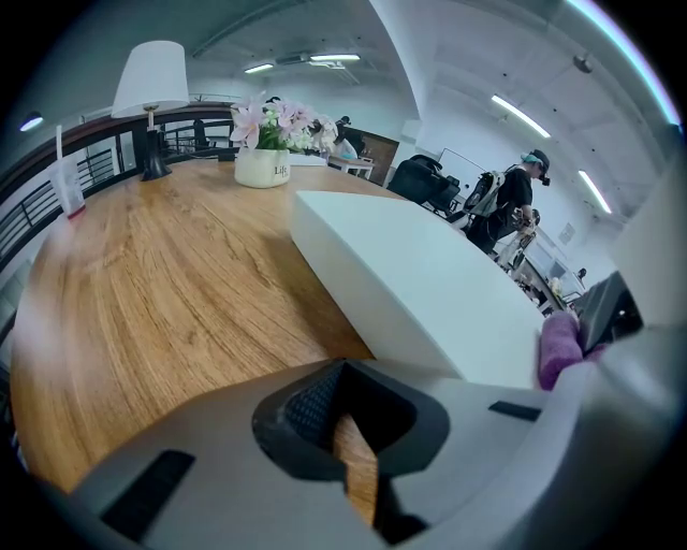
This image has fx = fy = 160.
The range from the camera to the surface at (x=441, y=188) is 103.9 centimeters.
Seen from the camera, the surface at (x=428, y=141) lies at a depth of 283.1 centimeters.
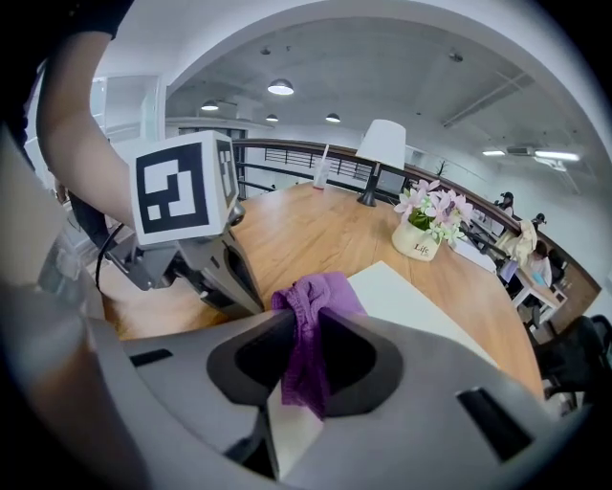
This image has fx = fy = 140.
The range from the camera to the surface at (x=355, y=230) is 40.9 centimeters.
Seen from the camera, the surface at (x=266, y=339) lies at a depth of 7.1 centimeters.
